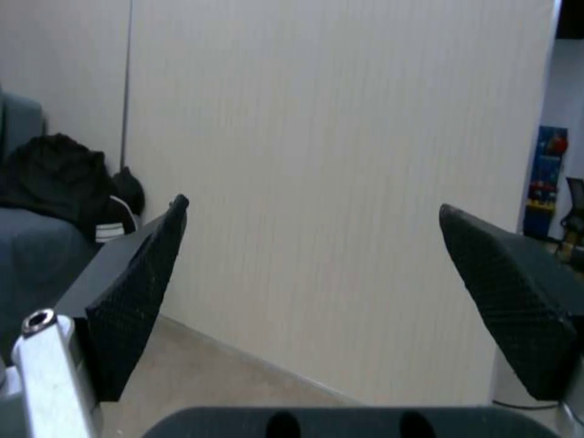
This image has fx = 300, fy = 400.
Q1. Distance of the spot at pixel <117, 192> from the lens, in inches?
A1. roughly 42.6 inches

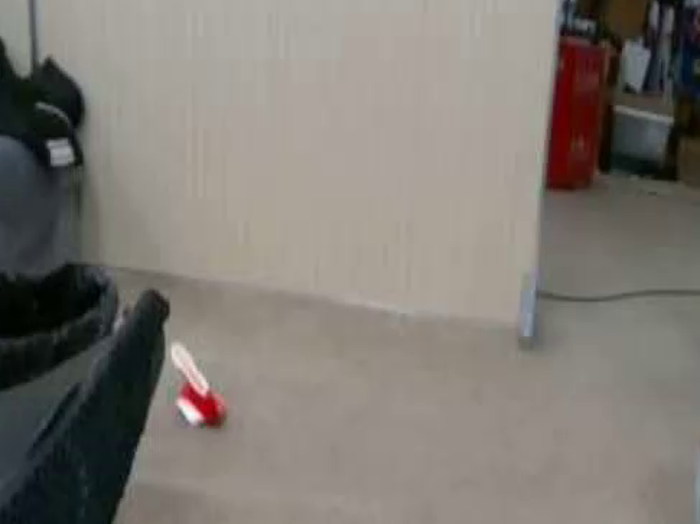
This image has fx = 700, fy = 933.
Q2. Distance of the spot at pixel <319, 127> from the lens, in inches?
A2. roughly 70.6 inches

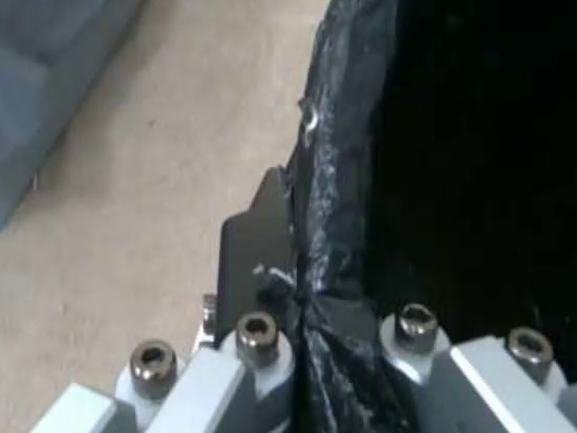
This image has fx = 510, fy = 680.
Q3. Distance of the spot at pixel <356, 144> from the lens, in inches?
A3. roughly 4.8 inches

